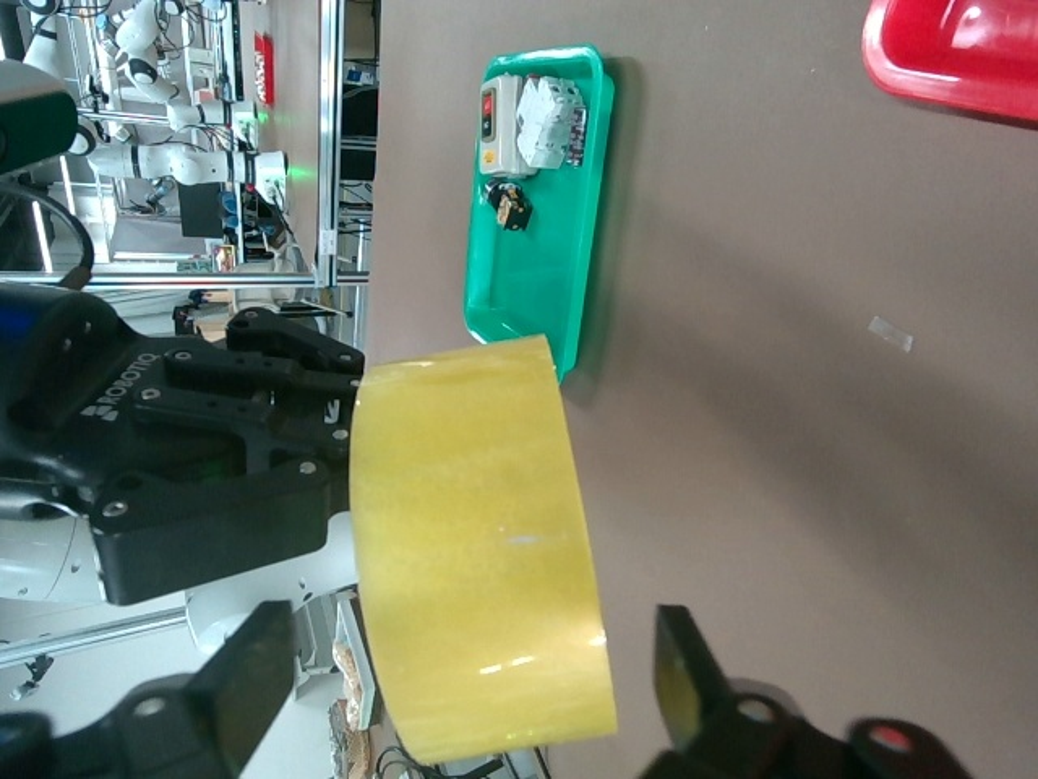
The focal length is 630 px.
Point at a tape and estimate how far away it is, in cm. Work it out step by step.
Pixel: (471, 520)
Edge pixels: (358, 573), (587, 533)
Size in the image = sqrt((587 - 358)**2 + (573 - 533)**2) = 232 px
True size ~ 4.9 cm
Depth = focal length * true size / size in the image = 630 * 4.9 / 232 = 13.3 cm
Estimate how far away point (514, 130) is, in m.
0.661
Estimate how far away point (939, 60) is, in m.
0.307
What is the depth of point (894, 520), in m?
0.371
